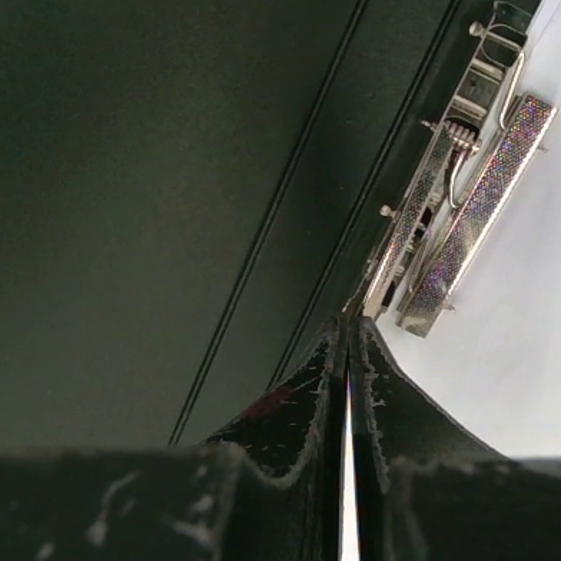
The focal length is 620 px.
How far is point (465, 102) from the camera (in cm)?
15.1
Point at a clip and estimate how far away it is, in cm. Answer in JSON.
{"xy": [440, 225], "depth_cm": 16.2}
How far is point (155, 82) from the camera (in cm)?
14.7
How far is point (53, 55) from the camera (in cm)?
14.4
